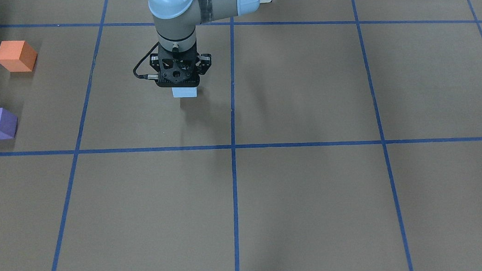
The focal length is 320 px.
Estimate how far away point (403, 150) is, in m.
0.852
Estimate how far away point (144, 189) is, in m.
0.779
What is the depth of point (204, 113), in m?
0.872
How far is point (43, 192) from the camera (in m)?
0.766
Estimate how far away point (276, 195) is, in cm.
78.9
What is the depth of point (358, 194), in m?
0.799
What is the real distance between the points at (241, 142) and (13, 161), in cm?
56.7
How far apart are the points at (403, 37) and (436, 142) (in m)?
0.346
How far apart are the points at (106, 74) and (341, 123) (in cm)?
67.3
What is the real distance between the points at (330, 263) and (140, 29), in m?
0.826
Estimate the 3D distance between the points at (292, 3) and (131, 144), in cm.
65.8
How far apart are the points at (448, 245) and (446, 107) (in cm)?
37.3
